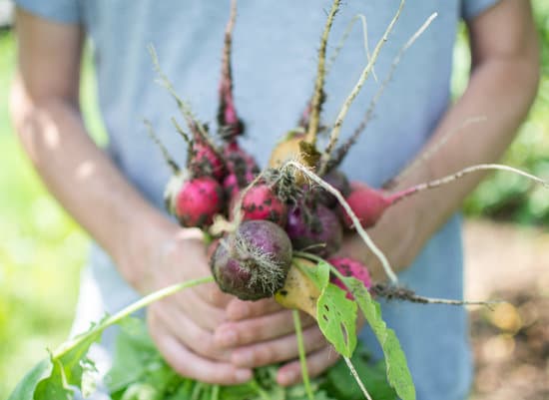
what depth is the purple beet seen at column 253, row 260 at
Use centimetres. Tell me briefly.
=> Depth: 54 centimetres.
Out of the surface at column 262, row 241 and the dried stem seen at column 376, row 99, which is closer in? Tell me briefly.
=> The surface at column 262, row 241 sits closer.
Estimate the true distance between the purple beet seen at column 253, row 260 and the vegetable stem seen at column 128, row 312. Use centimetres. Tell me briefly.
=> I'd say 10 centimetres.
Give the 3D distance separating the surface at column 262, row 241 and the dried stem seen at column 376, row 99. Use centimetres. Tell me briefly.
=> It's about 15 centimetres.
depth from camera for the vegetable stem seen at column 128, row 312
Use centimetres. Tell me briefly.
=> Somewhere near 58 centimetres.
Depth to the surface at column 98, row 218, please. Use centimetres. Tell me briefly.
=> That's 72 centimetres.
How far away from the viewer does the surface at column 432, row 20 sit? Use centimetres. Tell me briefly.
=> Depth: 72 centimetres.
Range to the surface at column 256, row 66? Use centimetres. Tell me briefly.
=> Roughly 72 centimetres from the viewpoint.
